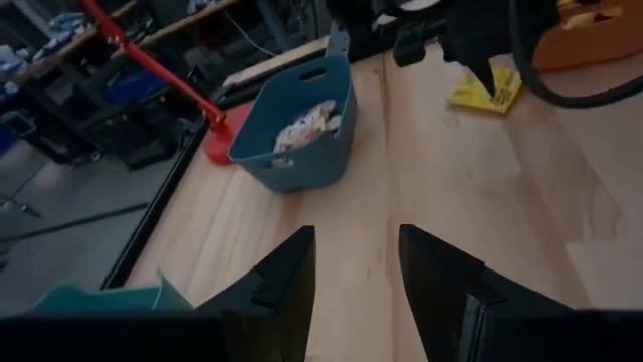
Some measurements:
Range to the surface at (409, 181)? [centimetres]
Approx. 36.2 cm
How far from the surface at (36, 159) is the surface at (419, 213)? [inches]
Approx. 198.9 in
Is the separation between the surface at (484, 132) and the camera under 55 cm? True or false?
True
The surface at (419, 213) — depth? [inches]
Approx. 13.0 in
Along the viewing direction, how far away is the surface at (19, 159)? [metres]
Approx. 3.739 m
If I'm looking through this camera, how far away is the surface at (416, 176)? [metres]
Approx. 0.364 m
